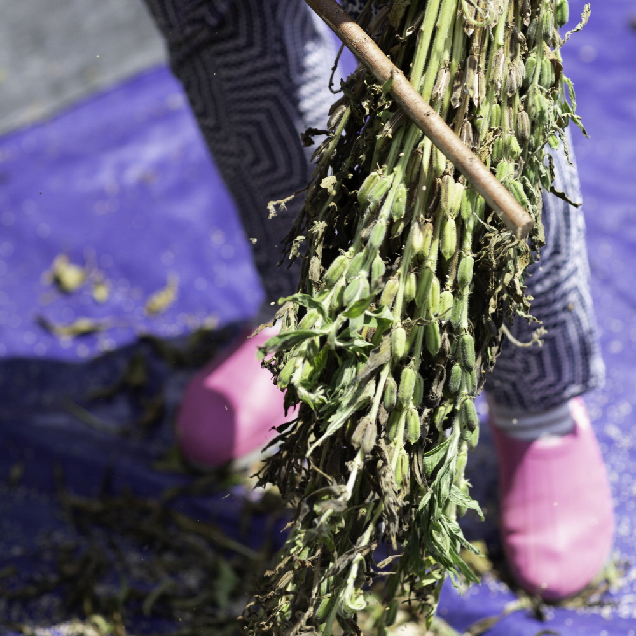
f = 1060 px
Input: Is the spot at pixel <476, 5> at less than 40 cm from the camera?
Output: No.
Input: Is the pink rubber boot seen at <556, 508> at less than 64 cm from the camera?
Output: No.
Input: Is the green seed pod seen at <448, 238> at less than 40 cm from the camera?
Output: No.
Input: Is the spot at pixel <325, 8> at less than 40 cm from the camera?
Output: No.
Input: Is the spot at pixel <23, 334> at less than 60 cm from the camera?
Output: No.
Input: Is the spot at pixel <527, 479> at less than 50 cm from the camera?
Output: No.
